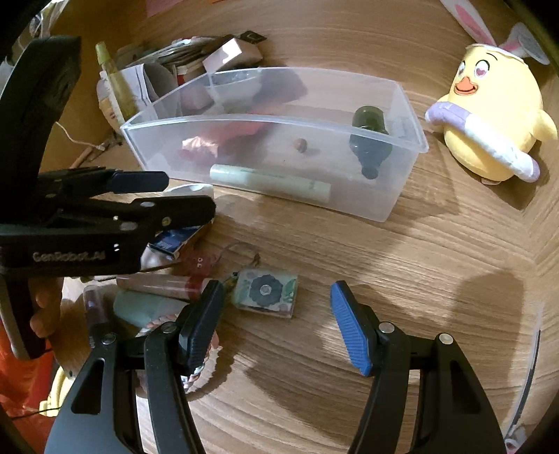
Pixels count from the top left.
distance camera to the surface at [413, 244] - 14 centimeters
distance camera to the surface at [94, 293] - 14 centimeters
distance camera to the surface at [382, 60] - 22 centimeters
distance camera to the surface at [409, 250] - 14 centimeters
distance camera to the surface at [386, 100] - 19 centimeters
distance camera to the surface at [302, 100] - 24 centimeters
